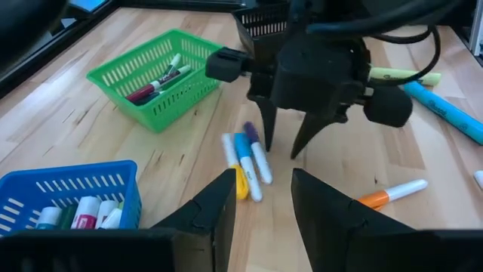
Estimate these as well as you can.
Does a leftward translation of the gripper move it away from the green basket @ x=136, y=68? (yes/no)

no

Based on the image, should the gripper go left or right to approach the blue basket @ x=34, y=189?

left

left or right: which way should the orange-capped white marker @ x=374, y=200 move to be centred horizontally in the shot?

left

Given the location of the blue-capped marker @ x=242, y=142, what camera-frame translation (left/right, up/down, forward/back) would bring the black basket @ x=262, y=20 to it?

left 3.6 cm, down 22.4 cm, back 17.0 cm

